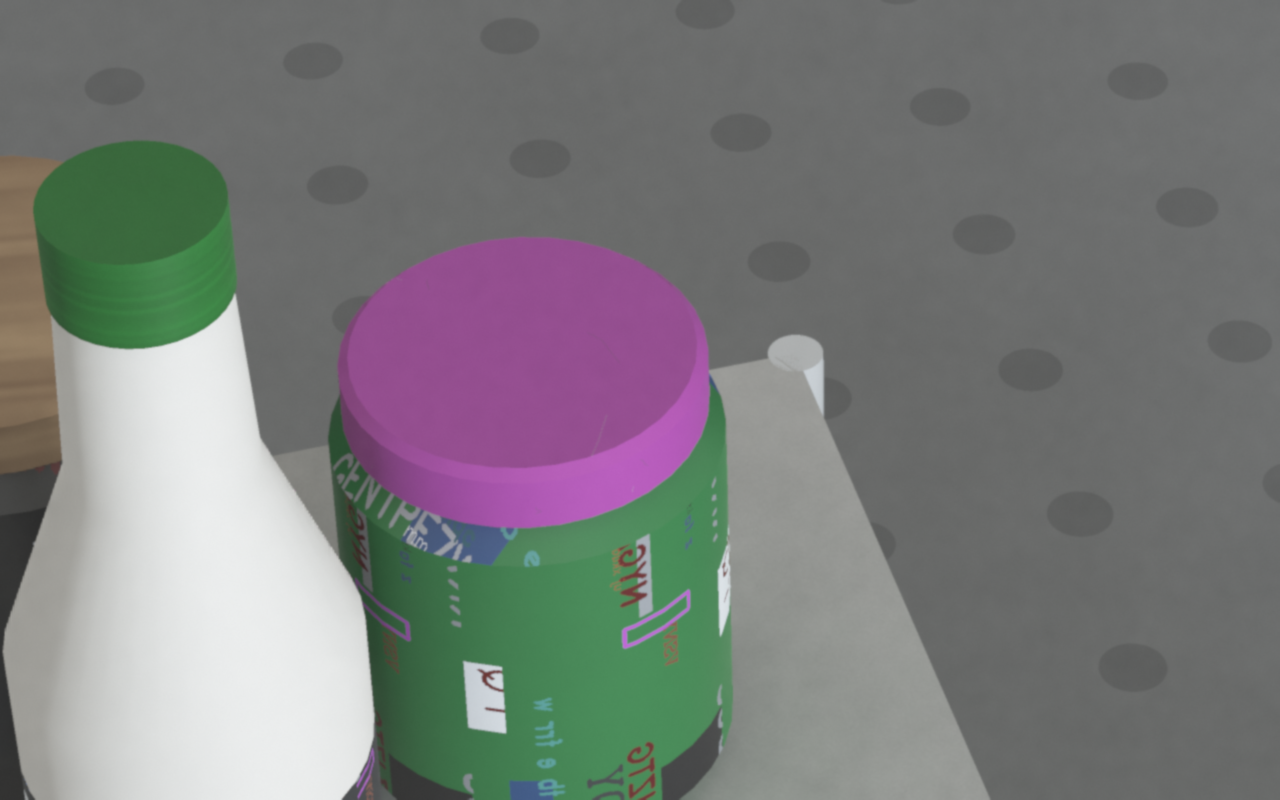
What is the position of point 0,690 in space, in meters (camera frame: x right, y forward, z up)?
(-0.119, 0.955, -0.054)

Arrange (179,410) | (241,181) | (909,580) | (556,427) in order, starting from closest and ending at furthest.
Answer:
(179,410) < (556,427) < (909,580) < (241,181)

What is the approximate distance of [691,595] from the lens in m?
0.968

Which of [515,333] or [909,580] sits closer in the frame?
[515,333]

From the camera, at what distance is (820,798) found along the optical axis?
1.007 m

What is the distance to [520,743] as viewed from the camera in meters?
0.973

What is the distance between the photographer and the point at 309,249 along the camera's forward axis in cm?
147.7

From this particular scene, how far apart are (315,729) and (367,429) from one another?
119 millimetres

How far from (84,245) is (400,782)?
241mm

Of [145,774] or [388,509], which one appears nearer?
[145,774]

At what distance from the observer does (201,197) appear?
0.787m

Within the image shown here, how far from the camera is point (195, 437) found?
80.1 cm

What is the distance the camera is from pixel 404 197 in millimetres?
1493

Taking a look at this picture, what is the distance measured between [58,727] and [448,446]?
129 mm

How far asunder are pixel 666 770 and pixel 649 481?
73mm

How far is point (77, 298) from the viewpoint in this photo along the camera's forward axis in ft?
2.568

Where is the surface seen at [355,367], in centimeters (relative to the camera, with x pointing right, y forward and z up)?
(-5.3, 95.4, 0.6)
